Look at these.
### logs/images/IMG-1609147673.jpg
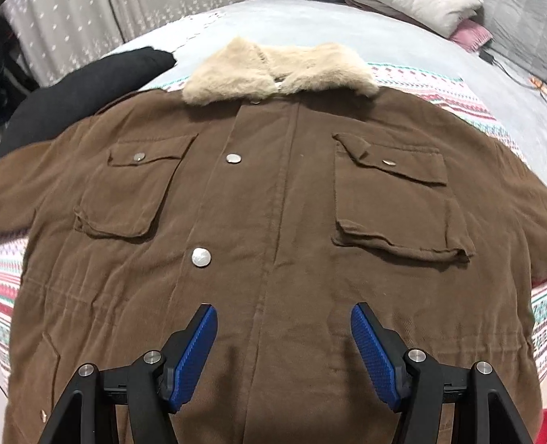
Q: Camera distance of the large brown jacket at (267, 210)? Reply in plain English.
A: From the lens, the large brown jacket at (267, 210) is about 19.6 cm away.
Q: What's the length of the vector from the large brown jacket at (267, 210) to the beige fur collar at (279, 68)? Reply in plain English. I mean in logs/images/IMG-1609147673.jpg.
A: Between the large brown jacket at (267, 210) and the beige fur collar at (279, 68), the distance is 27.7 cm.
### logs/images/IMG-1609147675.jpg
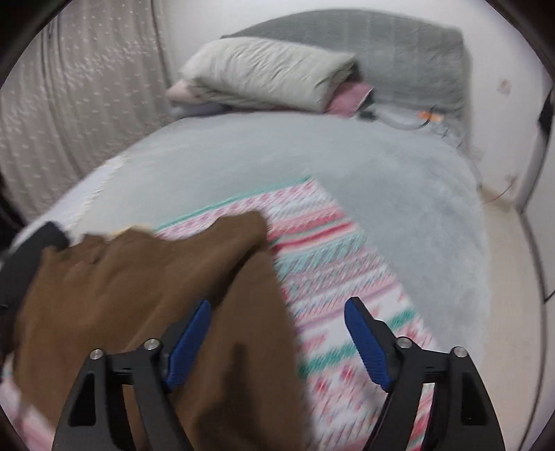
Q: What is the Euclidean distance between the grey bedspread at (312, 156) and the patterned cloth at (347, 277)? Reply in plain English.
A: Going straight from the grey bedspread at (312, 156) to the patterned cloth at (347, 277) covers 35.1 cm.
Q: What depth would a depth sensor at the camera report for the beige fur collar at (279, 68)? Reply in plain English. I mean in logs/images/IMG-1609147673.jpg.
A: The estimated depth of the beige fur collar at (279, 68) from the camera is 34.3 cm.
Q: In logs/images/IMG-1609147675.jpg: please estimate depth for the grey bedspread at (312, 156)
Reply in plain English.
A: The grey bedspread at (312, 156) lies at roughly 49.7 cm from the camera.
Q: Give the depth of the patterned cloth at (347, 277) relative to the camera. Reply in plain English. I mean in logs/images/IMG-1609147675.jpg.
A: The camera sees the patterned cloth at (347, 277) at a depth of 25.8 cm.
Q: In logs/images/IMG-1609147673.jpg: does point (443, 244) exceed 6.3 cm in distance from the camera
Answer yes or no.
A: yes
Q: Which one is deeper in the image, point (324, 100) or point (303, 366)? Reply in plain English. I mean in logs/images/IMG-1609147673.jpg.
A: Of point (303, 366) and point (324, 100), the one sitting further away is point (324, 100).
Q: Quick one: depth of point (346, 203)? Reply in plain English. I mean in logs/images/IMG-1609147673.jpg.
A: Point (346, 203) appears at a camera distance of 18.7 cm.
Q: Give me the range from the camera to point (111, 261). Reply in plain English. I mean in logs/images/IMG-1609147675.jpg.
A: Relative to the camera, point (111, 261) sits at a depth of 22.1 cm.
